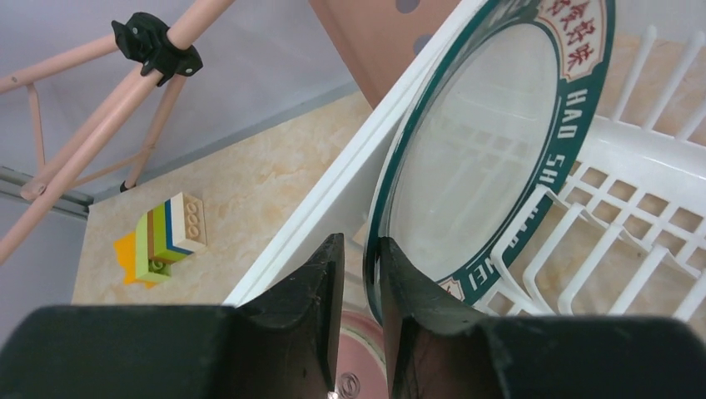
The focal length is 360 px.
Prompt: How far away from the fingertips is the dish rack at [628, 201]?
Response: Around 22.1 centimeters.

